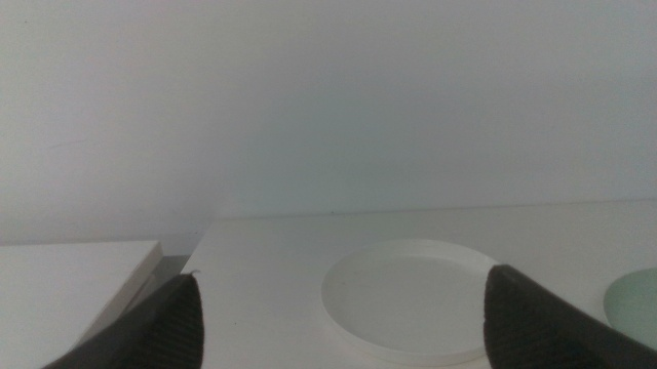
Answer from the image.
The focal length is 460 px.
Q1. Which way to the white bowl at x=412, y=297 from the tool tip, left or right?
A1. right

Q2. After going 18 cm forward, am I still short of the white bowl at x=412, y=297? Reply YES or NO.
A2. YES

